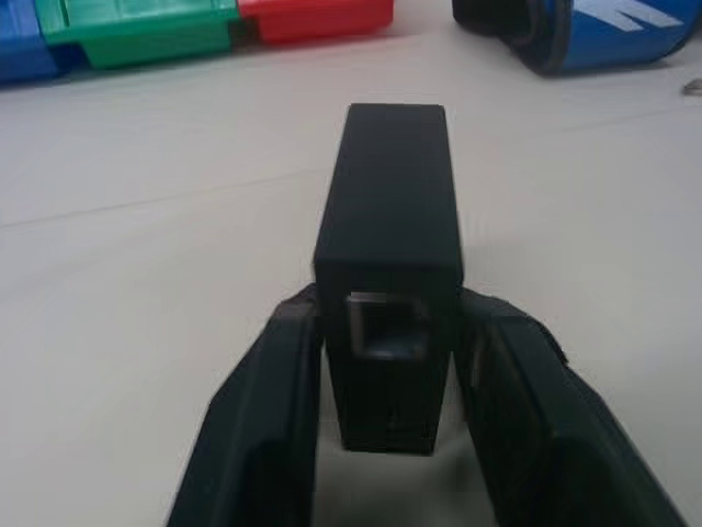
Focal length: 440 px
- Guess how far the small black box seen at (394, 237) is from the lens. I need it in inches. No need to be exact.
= 3
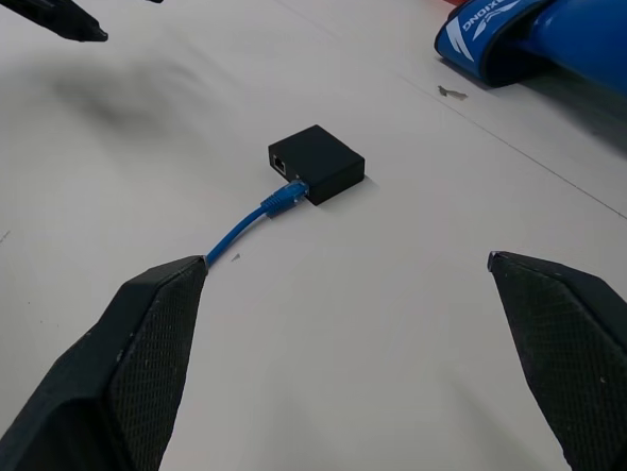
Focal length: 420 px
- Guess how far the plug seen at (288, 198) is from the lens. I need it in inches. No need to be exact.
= 11
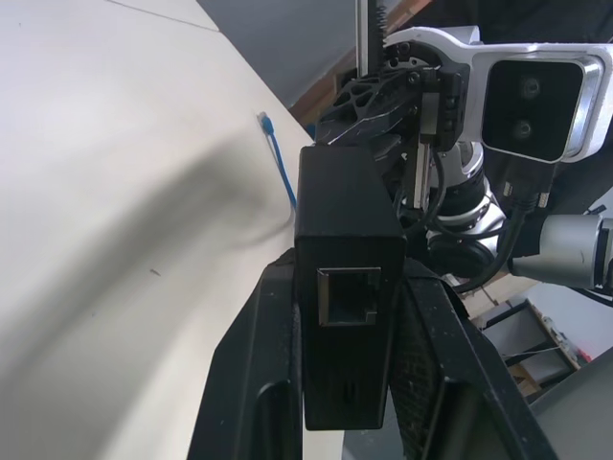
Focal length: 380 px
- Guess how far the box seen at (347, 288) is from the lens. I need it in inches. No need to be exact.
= 3
